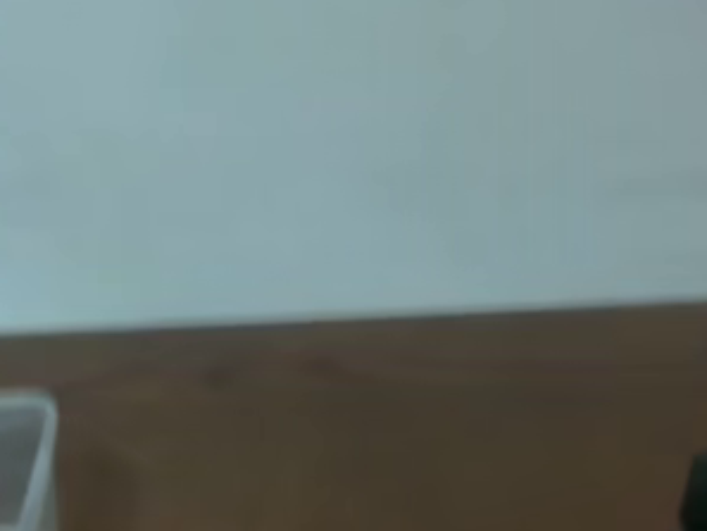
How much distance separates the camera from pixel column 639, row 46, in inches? 26.6 inches
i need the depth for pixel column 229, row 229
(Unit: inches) 26.8 inches
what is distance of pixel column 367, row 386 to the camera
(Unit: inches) 25.4 inches
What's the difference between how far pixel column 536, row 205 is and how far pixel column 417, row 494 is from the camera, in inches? 7.5 inches
